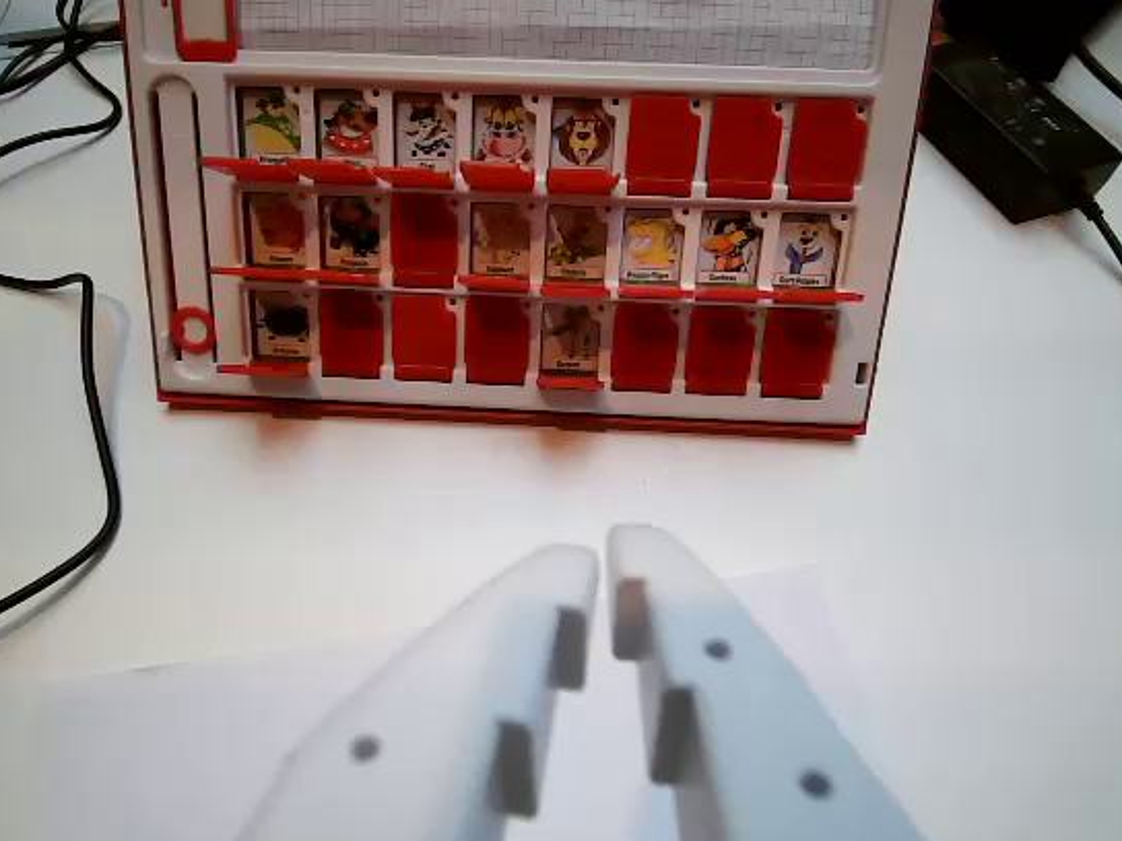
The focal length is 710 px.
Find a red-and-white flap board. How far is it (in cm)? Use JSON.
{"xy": [516, 405], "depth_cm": 30.9}
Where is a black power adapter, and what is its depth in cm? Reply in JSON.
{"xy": [1021, 128], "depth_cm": 36.8}
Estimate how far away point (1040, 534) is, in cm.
29.0
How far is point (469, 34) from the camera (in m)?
0.27
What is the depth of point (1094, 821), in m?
0.24
